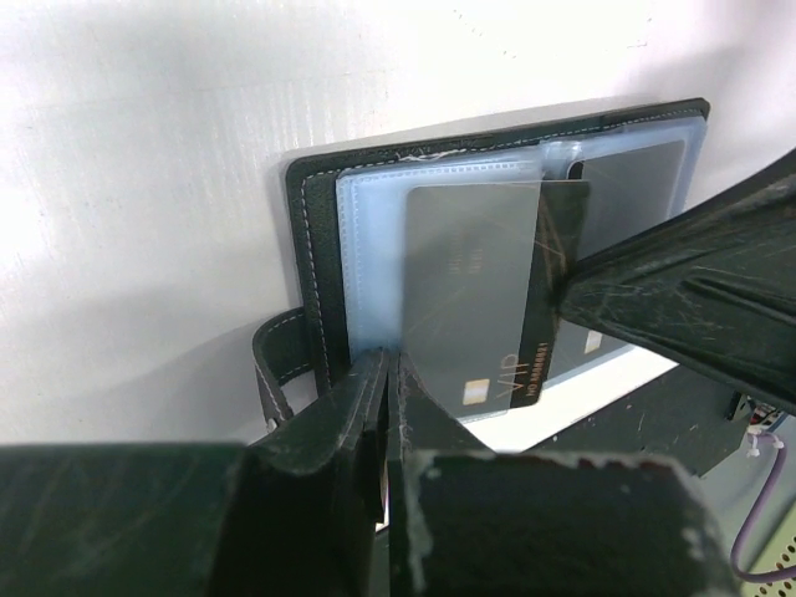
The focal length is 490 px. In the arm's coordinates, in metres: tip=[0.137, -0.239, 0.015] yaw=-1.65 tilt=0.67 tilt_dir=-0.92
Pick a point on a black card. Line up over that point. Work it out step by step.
Black card: at (490, 248)
Where the gripper would land: (377, 345)
Error right in the picture ≈ 0.031 m
Error up in the picture ≈ 0.033 m
Picture right, in the arm's axes = (cos(yaw), sin(yaw)) = (cos(-1.65), sin(-1.65)) = (-0.079, -0.997)
Picture up, in the arm's axes = (-sin(yaw), cos(yaw)) = (0.997, -0.079)
Move = error right · picture right + error up · picture up = 0.031 · (-0.079, -0.997) + 0.033 · (0.997, -0.079) = (0.030, -0.034) m
Target = tip + move = (0.137, -0.239) + (0.030, -0.034) = (0.167, -0.273) m
Distance to move = √(0.030² + (-0.034)²) = 0.045 m
Lined up before the move (within 0.02 m)? 0.045 ≥ 0.02, so no
